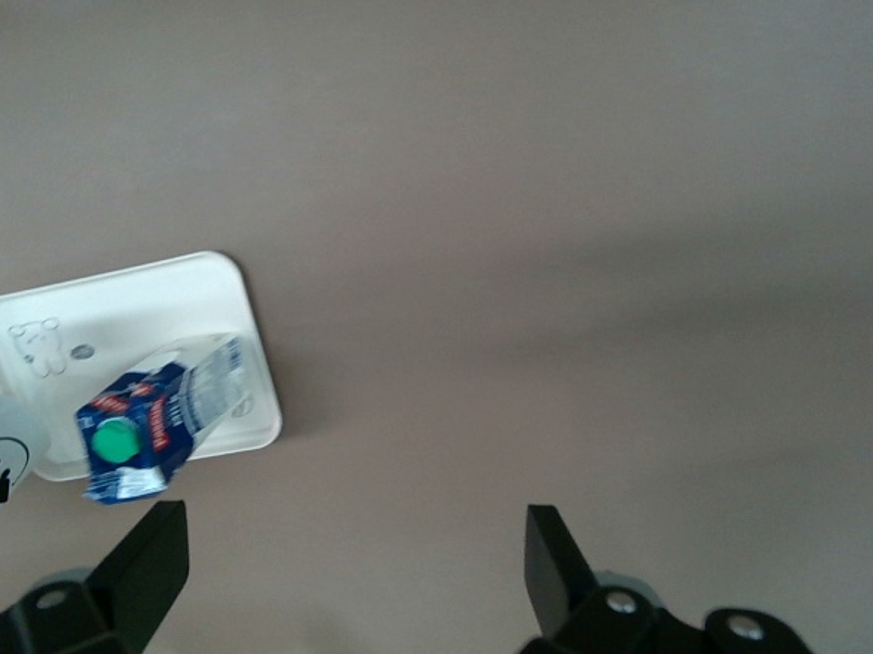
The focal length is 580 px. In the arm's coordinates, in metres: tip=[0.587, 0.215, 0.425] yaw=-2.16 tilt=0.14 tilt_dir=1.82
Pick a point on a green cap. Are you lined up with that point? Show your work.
Green cap: at (118, 437)
Where the gripper would land: (424, 277)
Error right in the picture: about -0.223 m
Error up in the picture: about -0.090 m
Picture right, in the arm's axes = (cos(yaw), sin(yaw)) = (cos(-2.16), sin(-2.16)) = (-0.556, -0.831)
Picture up, in the arm's axes = (-sin(yaw), cos(yaw)) = (0.831, -0.556)
Move = error right * picture right + error up * picture up = -0.223 * (-0.556, -0.831) + (-0.090) * (0.831, -0.556) = (0.049, 0.235) m
Target = tip + move = (0.587, 0.215) + (0.049, 0.235) = (0.636, 0.450) m
Length of the move = sqrt(0.049^2 + 0.235^2) = 0.240 m
Lined up (within 0.02 m)? 0.240 >= 0.02, so no
